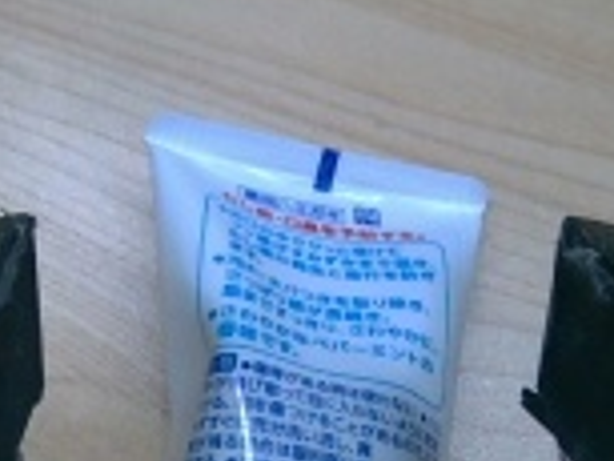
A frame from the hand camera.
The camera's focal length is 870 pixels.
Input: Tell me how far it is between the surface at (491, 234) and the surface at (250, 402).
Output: roughly 0.070m
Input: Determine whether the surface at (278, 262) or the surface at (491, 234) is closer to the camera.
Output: the surface at (278, 262)
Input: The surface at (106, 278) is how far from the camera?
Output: roughly 0.156m
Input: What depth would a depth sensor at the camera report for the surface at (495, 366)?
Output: roughly 0.155m
